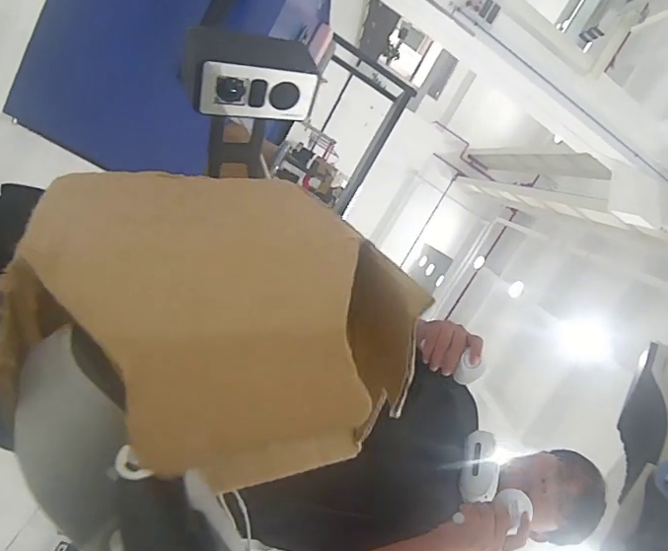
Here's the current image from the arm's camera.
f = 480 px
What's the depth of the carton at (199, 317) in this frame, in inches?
Approximately 3.6 in.

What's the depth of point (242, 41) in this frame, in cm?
Approximately 26.6 cm.

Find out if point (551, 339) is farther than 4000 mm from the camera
Yes.

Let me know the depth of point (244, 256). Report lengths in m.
Approximately 0.112 m.

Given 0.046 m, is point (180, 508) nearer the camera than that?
No.

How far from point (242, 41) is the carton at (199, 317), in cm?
Approximately 21.7 cm.

